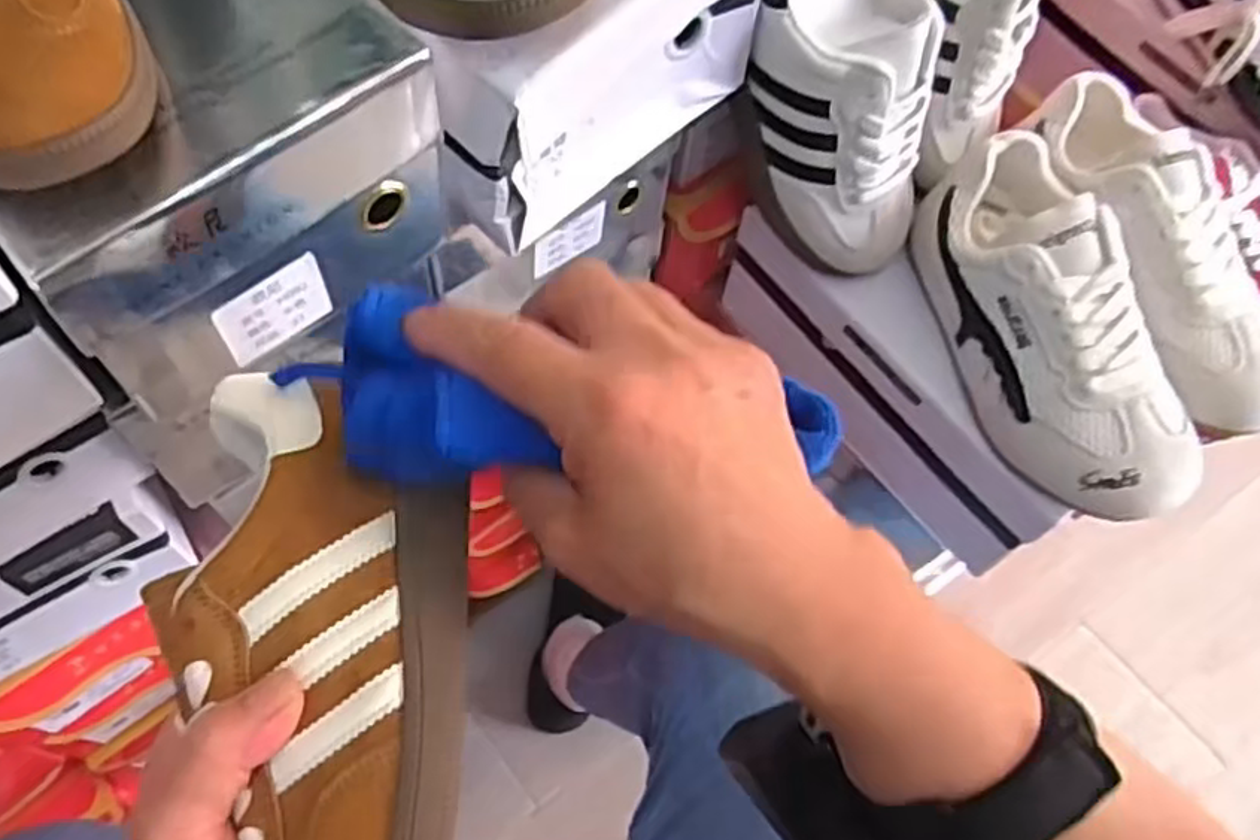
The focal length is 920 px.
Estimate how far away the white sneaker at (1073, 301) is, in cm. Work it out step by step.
Edges: (985, 142), (1137, 520)
Physical span across the view ≈ 23.1 cm
Span in pixels = sqrt((1137 - 985)^2 + (520 - 142)^2) = 407 px
Depth = focal length * physical span / span in pixels = 920 * 23.1 / 407 = 52.2 cm
